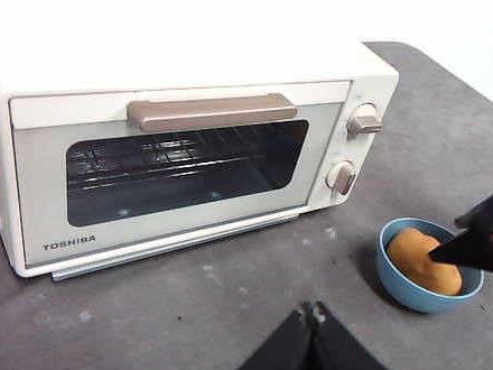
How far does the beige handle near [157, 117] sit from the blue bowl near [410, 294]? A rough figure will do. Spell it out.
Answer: thirty-one centimetres
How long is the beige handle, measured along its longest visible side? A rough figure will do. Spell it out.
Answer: thirteen centimetres
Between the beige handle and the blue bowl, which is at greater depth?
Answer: the blue bowl
